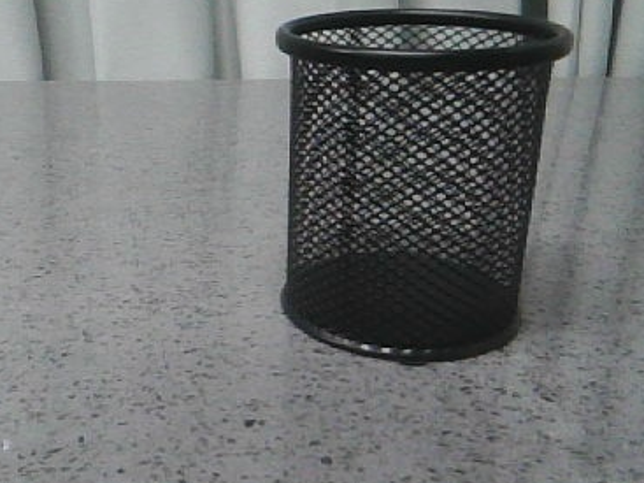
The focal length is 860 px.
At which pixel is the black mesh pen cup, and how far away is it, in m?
(415, 173), 0.249 m
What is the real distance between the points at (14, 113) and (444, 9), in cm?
35.3
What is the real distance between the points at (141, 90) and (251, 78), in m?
0.09
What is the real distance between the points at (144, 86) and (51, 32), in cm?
9.8
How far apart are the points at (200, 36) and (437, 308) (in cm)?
45.9
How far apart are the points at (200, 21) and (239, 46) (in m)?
0.06
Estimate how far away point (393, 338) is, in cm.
26.9
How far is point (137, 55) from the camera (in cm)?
66.6
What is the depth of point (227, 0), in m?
0.71
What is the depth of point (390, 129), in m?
0.24
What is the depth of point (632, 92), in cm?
69.8
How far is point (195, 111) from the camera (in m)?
0.69
